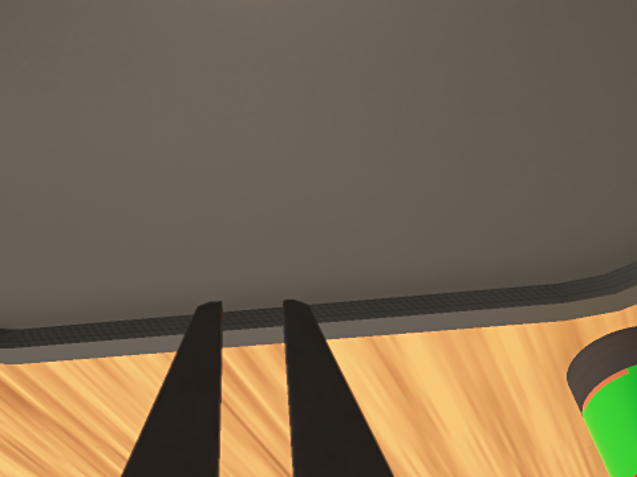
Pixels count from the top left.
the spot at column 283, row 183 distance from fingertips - 6.7 centimetres
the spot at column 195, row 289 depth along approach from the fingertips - 6.4 centimetres
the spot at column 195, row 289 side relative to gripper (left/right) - Left
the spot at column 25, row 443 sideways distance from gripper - 9.2 centimetres left
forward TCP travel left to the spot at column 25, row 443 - 6.8 centimetres
